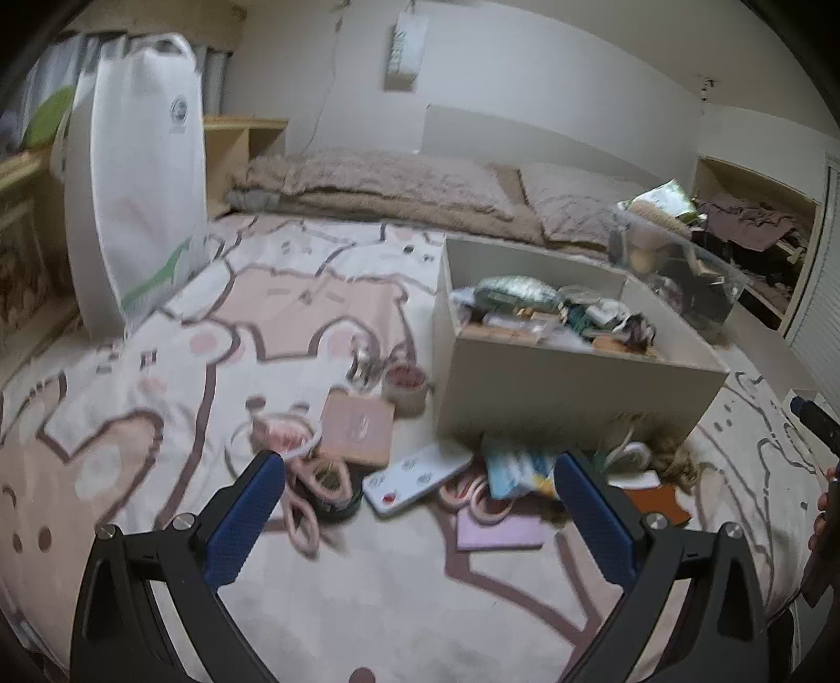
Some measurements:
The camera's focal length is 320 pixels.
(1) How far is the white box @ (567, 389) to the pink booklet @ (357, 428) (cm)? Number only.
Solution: 17.3
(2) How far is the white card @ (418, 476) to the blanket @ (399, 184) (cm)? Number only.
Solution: 82.6
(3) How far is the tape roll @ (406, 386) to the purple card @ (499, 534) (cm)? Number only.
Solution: 15.6
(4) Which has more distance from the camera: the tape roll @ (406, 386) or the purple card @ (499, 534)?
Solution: tape roll
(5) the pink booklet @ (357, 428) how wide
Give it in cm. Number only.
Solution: 6.0
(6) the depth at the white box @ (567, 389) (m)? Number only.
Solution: 0.230
